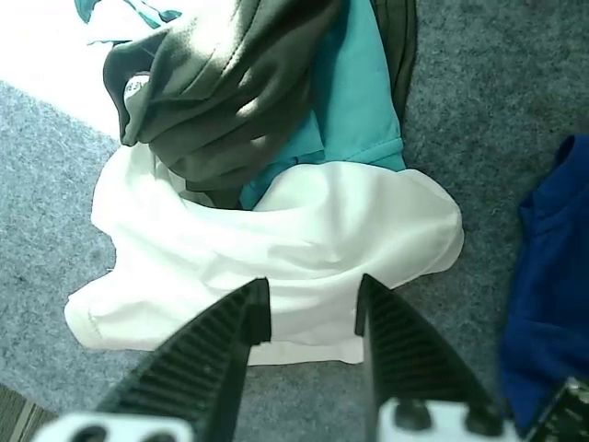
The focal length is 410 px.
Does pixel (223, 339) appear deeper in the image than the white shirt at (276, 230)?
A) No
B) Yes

A)

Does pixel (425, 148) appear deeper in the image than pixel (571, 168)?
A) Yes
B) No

A)

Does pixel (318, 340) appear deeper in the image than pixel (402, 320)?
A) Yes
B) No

A)

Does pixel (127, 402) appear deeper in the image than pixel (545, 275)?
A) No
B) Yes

A)

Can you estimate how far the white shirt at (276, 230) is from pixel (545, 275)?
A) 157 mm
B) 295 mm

A)

